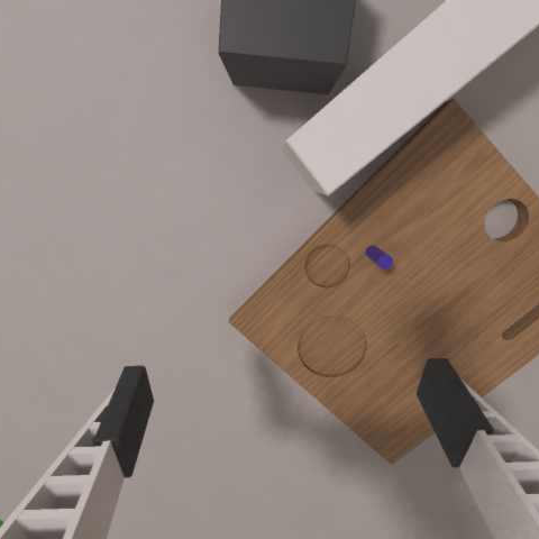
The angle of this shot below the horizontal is 75 degrees.
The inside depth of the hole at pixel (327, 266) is 0.2 inches.
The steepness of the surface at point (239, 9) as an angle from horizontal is 0 degrees.
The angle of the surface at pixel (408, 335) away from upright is 90 degrees.
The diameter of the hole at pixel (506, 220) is 1.0 inches.
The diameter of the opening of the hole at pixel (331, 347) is 1.8 inches.
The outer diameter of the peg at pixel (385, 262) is 0.3 inches.
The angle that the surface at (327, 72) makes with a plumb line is 0 degrees.
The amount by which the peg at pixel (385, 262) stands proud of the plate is 1.0 inches.
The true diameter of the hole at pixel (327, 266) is 1.1 inches.
